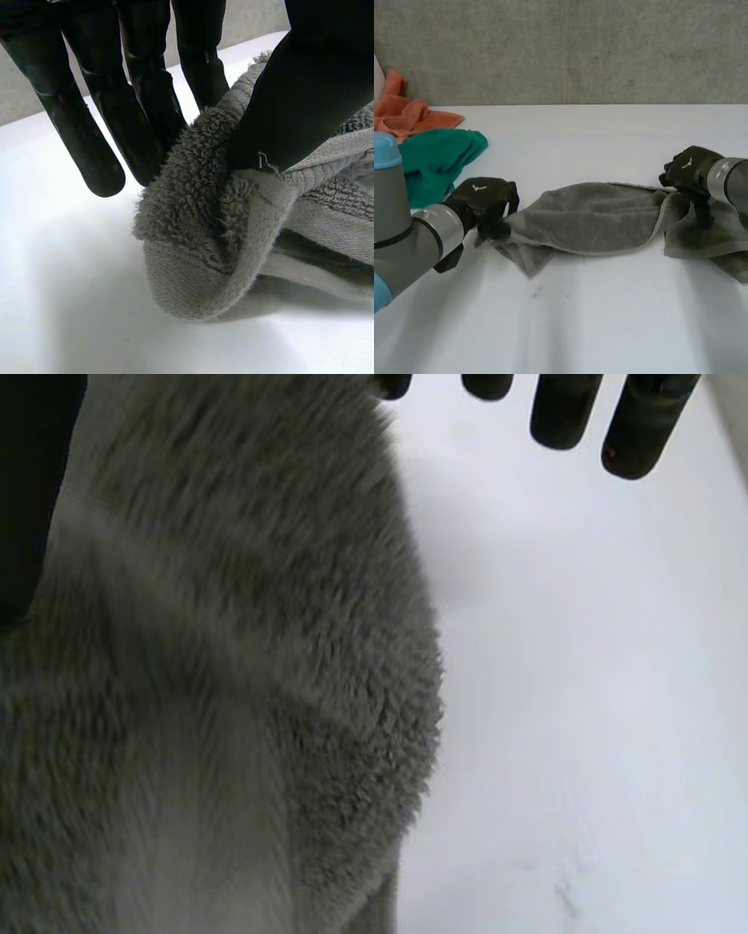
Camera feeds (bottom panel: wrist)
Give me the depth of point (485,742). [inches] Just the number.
10.5
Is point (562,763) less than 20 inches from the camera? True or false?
True.
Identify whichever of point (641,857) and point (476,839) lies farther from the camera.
point (641,857)
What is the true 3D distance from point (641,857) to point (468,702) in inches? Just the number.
5.1
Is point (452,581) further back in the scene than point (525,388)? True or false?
False.
